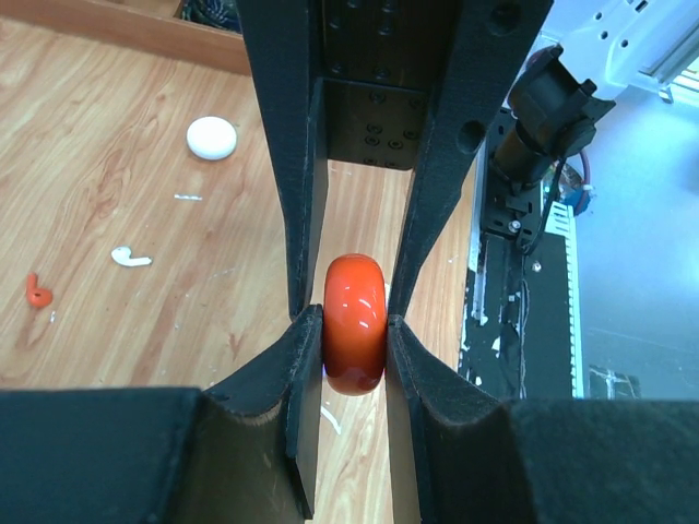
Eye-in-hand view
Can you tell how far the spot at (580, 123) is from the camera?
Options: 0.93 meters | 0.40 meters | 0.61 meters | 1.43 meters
0.40 meters
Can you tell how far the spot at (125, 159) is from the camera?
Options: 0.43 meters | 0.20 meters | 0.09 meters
0.43 meters
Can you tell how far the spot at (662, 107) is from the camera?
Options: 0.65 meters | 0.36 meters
0.65 meters
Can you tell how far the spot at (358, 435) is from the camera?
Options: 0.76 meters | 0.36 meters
0.36 meters
